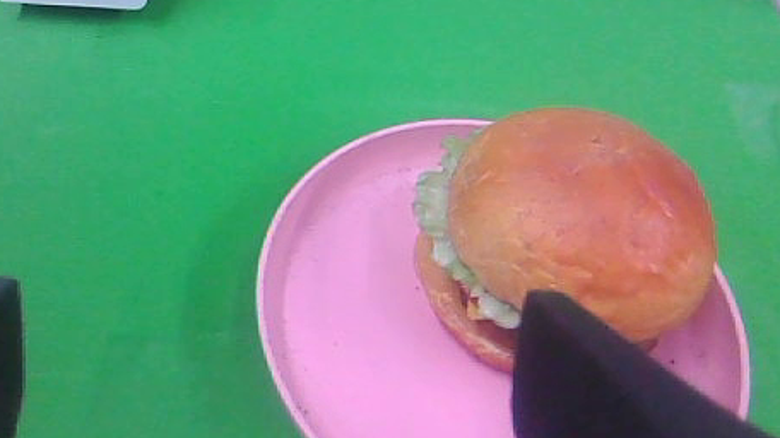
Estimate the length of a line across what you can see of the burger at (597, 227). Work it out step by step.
Real size ≈ 11.7 cm
Edges: (418, 256), (710, 210)
Size in the image = √((710 − 418)² + (256 − 210)²) = 296 px
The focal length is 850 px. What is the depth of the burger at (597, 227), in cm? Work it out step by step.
Distance = focal length × real size / size in the image = 850 × 11.7 / 296 = 33.6 cm
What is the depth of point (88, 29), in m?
0.53
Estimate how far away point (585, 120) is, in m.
0.34
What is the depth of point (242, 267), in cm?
41.2
